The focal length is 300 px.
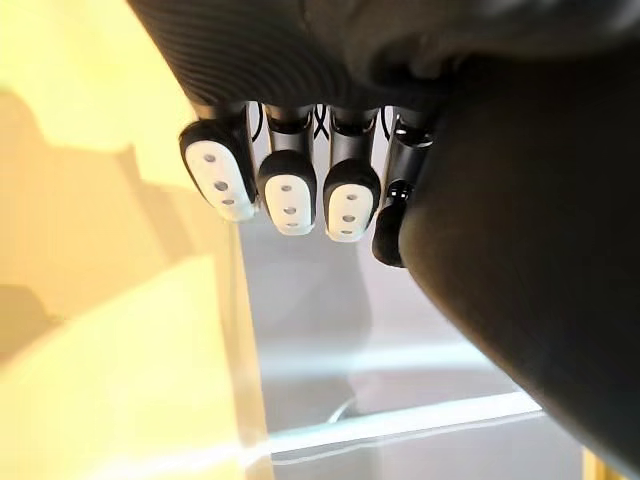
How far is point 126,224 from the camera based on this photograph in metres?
0.124

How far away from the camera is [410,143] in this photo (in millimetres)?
79

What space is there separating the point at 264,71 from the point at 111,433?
0.462 ft

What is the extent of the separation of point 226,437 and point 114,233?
0.104m

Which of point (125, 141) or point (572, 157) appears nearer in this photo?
point (572, 157)

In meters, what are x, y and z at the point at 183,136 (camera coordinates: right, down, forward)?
(-0.035, -0.027, 0.074)

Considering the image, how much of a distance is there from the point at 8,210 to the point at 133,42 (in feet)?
0.256

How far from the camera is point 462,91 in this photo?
0.059 meters

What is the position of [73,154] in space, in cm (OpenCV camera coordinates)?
(-9.9, -3.7, 11.8)

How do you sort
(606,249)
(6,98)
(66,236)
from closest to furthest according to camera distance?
(606,249) < (6,98) < (66,236)

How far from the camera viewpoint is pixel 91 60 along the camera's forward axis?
0.118m

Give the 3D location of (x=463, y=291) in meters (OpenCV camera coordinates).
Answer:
(0.030, 0.009, 0.066)

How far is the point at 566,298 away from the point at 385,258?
50mm

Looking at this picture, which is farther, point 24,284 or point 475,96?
point 24,284

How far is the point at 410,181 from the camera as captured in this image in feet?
0.292

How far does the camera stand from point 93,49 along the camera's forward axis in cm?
11.7

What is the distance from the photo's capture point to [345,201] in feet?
0.303

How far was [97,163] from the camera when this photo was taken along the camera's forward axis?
11.8 cm

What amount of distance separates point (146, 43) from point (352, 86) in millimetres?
112

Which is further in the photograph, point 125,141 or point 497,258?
point 125,141

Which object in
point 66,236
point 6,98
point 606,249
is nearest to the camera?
point 606,249

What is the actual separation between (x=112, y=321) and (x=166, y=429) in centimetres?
5.1

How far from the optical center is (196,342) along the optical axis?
13.9 centimetres
